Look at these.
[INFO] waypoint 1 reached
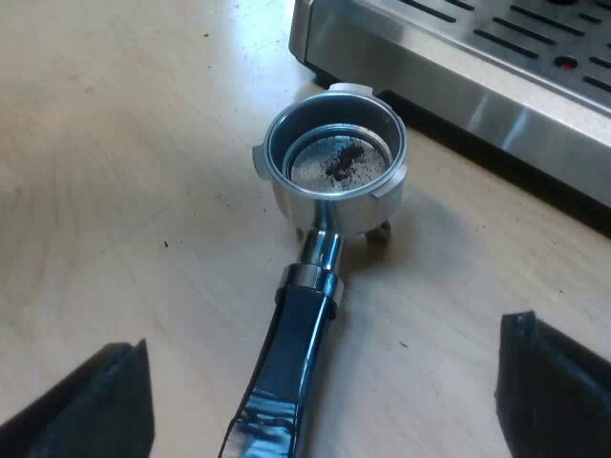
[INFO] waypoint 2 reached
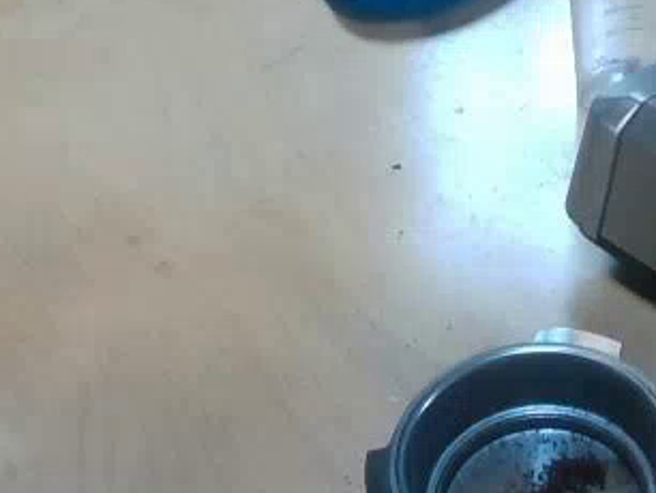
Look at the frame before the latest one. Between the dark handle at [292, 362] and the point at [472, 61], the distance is 6.7 in.
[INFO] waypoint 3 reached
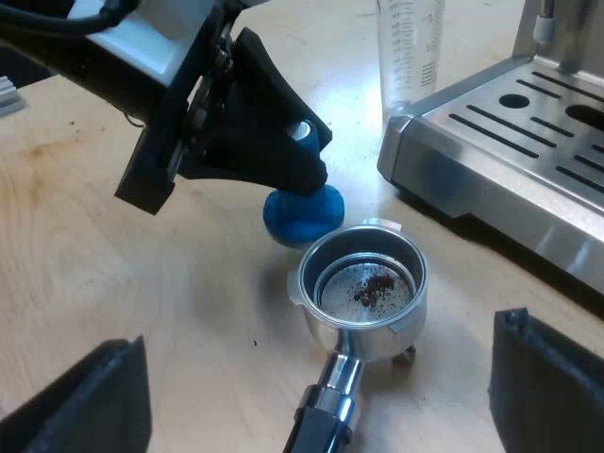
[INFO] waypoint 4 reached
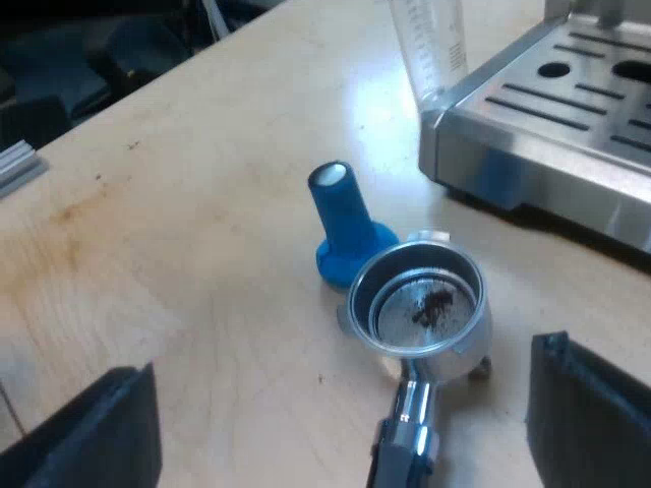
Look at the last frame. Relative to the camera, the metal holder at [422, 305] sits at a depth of 10.8 in.
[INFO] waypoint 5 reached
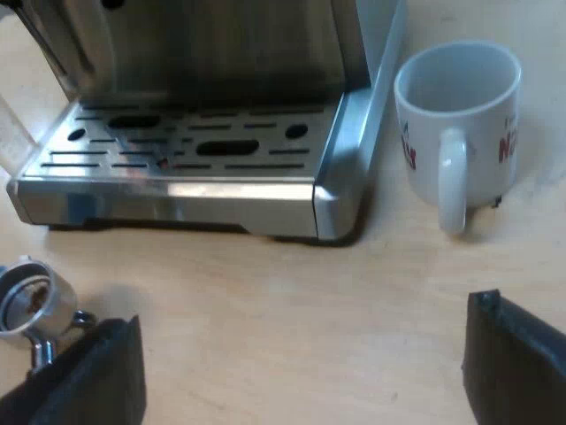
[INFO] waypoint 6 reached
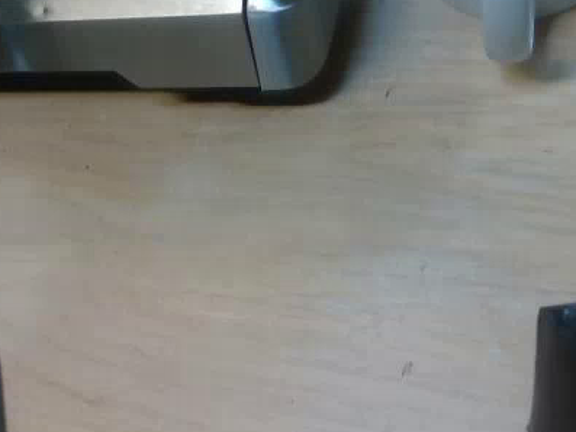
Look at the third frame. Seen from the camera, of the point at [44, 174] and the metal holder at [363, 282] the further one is the point at [44, 174].
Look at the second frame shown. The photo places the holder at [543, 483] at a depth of 10.7 in.
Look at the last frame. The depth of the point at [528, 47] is 12.6 in.
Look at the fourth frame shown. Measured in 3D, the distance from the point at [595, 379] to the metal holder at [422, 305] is 7.3 in.
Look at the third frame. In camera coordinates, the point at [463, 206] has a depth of 13.4 in.
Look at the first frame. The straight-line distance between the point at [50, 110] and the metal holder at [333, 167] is 8.5 in.
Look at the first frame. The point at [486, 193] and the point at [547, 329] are 8.5 in apart.
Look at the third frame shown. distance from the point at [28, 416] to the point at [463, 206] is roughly 11.7 in
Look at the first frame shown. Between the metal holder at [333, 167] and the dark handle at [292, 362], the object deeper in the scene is the metal holder.
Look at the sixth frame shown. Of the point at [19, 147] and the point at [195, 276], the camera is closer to the point at [195, 276].
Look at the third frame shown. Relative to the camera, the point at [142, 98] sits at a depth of 10.4 in.
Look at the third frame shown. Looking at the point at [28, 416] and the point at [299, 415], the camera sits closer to the point at [28, 416].
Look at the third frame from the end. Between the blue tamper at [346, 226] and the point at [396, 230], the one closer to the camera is the blue tamper at [346, 226].
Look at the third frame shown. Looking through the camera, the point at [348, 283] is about 10.9 in away.
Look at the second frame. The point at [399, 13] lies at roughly 9.9 in from the camera.
